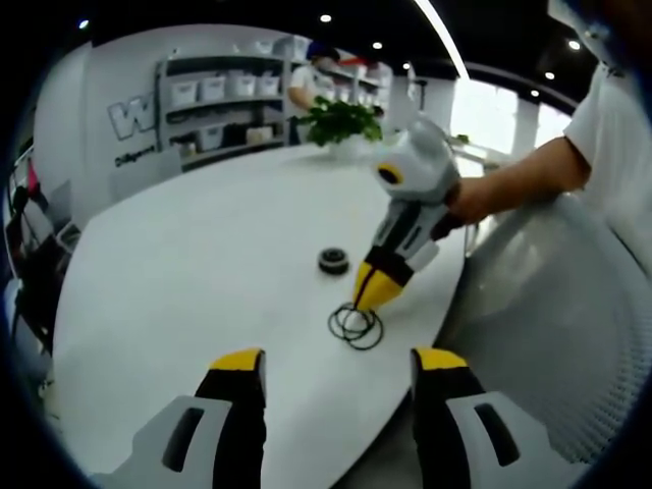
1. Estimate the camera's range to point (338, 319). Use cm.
approx. 23.2cm
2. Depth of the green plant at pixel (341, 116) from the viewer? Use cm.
approx. 75.9cm
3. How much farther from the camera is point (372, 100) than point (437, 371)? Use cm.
approx. 343.7cm
